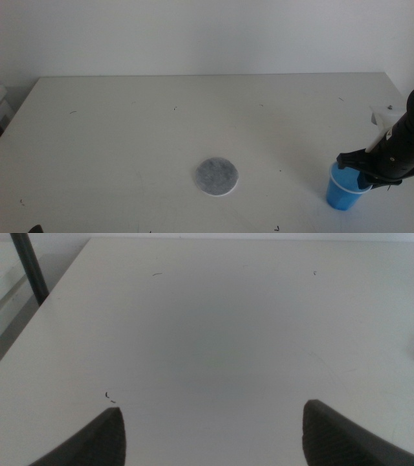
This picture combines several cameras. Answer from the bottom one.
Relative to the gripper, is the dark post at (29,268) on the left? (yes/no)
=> Yes
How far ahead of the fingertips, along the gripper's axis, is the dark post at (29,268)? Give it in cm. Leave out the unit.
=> 30.4
